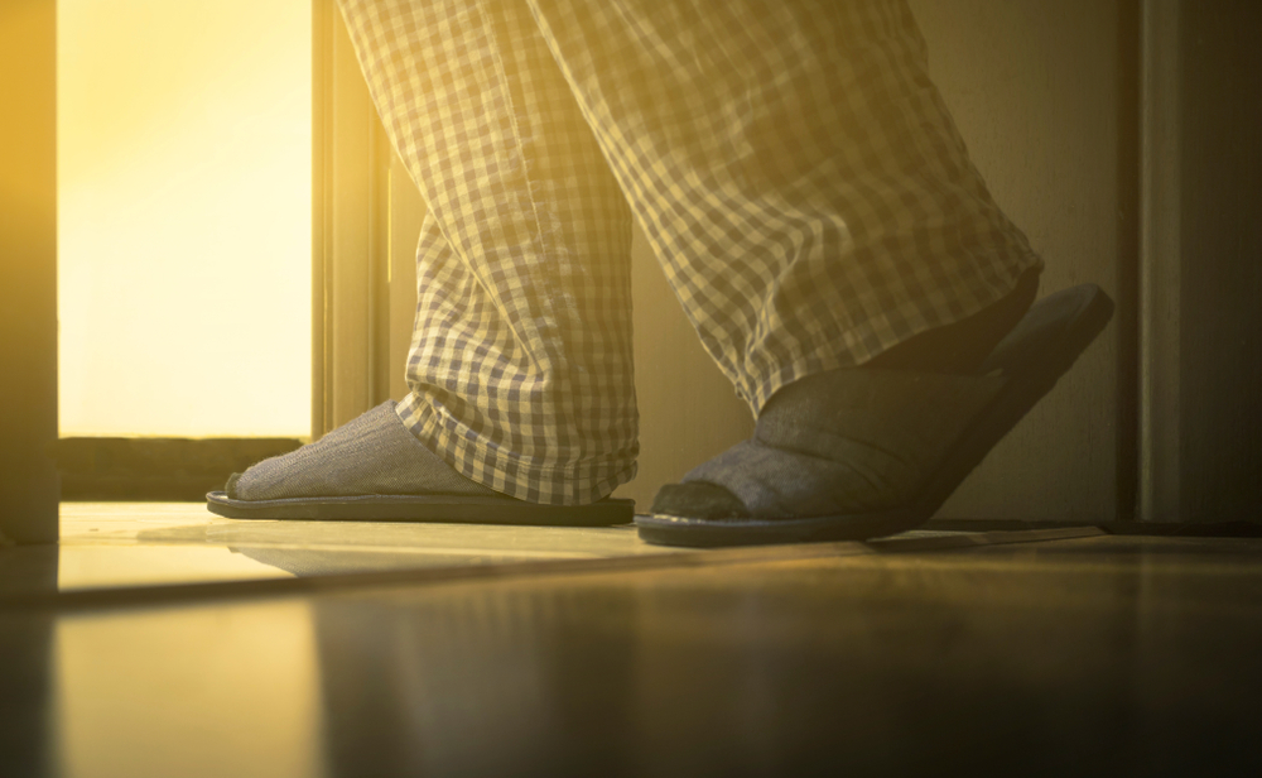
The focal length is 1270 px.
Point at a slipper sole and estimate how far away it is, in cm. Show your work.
Position in the image: (957, 459)
Opposite edges: (650, 542), (1112, 315)
Span in the image = √((1112 - 650)² + (542 - 315)²) = 515 px
Real span ≈ 27.5 cm
Distance = focal length · real span / span in the image = 1270 · 27.5 / 515 = 67.8 cm
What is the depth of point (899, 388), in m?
0.670
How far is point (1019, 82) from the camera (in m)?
0.979
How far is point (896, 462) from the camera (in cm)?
66.6
